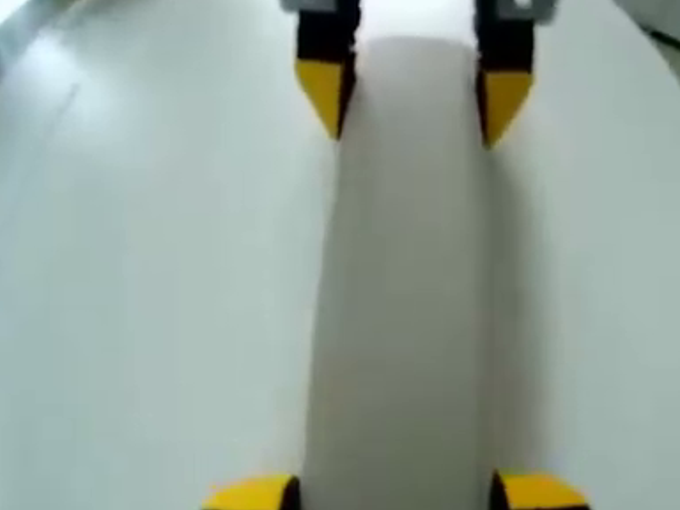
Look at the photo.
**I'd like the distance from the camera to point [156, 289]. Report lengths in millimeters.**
157

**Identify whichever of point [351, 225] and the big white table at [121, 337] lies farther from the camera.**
big white table at [121, 337]

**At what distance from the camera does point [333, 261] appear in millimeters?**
116

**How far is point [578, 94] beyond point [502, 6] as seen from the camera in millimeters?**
76

